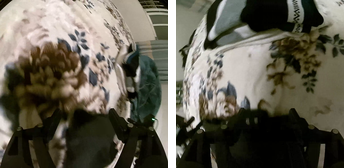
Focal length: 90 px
(1) Estimate the distance from the camera to pixel (278, 88). A rough figure will do. Tell me briefly.
Solution: Roughly 0.17 m.
(2) Pick the farther one: pixel (324, 65) or pixel (195, 106). Answer in a sentence.
Solution: Pixel (195, 106), it's more distant.
(3) Say which is more distant from the camera: pixel (306, 93) or pixel (209, 81). Tell me briefly.
Solution: Farther: pixel (209, 81)
(4) Which is farther away in this picture, pixel (246, 22) or pixel (274, 111)? Answer in a sentence.
Solution: Pixel (274, 111) is more distant.
(5) Give an estimate of the distance between pixel (278, 88) and pixel (306, 93). A rough figure will do. Tell me briefly.
Solution: Around 0.06 m, point to point.
